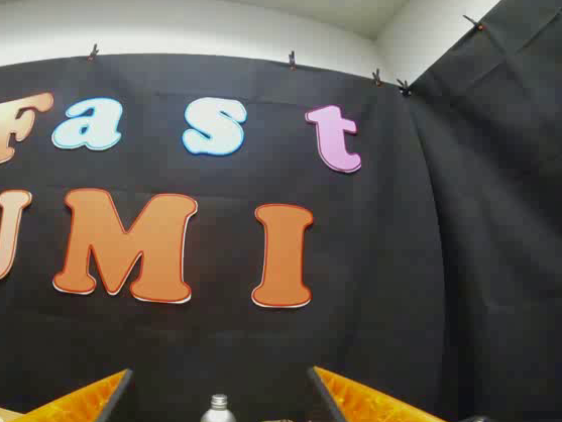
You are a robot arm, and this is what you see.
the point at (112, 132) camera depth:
92.7 cm
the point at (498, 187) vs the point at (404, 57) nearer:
the point at (498, 187)
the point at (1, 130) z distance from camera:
84.2 cm
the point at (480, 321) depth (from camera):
75.2 cm
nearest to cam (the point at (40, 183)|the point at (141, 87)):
the point at (40, 183)
